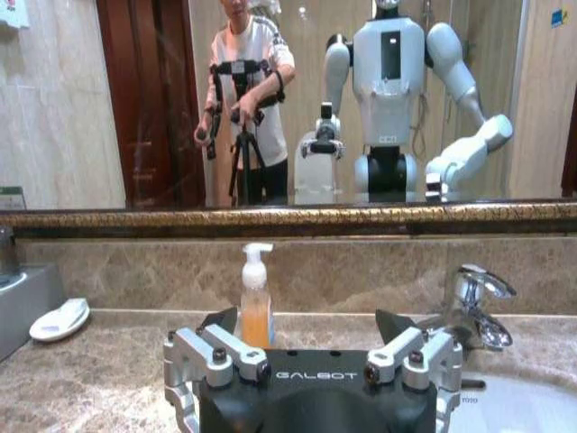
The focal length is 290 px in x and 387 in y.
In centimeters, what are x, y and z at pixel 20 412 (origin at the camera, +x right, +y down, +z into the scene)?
(-41.1, 22.0, 44.3)

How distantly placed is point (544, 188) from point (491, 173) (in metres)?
0.351

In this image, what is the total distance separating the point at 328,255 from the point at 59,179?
1.027 metres

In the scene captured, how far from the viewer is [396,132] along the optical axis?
91.1 cm

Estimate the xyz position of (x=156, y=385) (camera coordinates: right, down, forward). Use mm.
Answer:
(-222, 204, 475)

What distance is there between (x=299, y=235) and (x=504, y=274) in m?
0.404

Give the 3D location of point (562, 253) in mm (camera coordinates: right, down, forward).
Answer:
(507, 48, 549)

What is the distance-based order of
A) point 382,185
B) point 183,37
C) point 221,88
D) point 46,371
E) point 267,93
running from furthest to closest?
point 183,37 > point 221,88 > point 267,93 > point 382,185 > point 46,371

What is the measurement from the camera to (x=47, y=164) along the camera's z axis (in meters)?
0.997

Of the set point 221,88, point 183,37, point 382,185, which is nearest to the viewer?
point 382,185

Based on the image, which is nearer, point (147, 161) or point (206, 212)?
point (206, 212)

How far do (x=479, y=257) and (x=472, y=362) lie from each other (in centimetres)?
15.3

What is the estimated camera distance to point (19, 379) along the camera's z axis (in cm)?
50.0

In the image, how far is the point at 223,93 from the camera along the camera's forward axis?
132.6 cm

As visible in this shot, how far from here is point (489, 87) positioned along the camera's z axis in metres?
2.050

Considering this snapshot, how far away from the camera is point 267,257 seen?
0.606 metres

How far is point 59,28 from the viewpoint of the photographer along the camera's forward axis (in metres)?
1.033

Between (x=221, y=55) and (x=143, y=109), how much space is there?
89.5 centimetres

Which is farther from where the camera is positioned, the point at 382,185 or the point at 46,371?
the point at 382,185

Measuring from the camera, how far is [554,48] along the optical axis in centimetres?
161.4

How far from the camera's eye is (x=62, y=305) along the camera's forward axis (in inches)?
25.05

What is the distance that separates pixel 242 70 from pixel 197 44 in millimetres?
925

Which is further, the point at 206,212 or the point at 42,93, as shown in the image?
the point at 42,93
